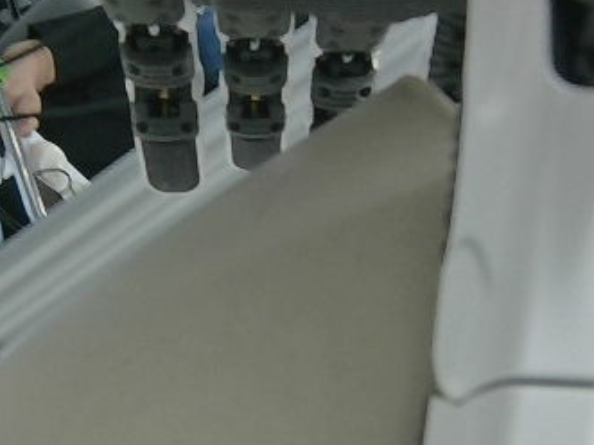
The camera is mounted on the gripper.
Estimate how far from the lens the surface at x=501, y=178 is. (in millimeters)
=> 79
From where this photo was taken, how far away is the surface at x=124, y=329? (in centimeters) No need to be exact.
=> 12
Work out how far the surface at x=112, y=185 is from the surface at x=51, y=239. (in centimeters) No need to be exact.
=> 6
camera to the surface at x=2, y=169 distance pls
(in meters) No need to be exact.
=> 0.98
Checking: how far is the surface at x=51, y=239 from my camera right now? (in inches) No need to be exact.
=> 21
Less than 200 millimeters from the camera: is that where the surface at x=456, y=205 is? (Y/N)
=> Y
